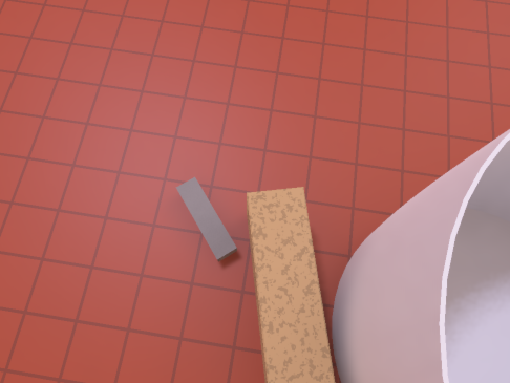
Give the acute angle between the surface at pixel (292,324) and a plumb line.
90 degrees

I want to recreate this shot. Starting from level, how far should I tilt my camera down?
73 degrees

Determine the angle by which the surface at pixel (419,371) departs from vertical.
0 degrees

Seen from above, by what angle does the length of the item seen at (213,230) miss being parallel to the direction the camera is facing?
35 degrees

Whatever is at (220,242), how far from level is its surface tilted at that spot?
0 degrees

